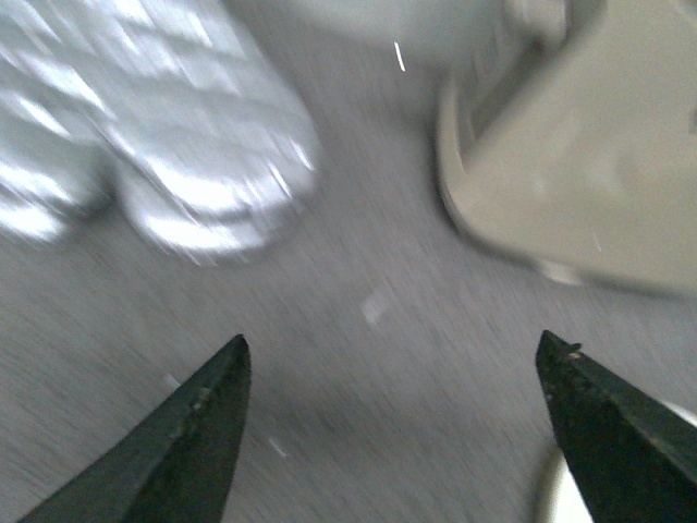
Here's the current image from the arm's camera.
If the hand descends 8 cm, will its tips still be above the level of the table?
Yes
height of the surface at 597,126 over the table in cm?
10.7
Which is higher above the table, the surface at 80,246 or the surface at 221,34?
surface at 221,34
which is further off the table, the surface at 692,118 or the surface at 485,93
surface at 692,118
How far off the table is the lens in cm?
21.4
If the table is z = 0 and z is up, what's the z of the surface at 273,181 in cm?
2.9
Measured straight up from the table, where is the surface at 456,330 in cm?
0.0
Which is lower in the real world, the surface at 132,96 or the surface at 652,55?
surface at 132,96
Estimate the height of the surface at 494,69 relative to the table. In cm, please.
8.8
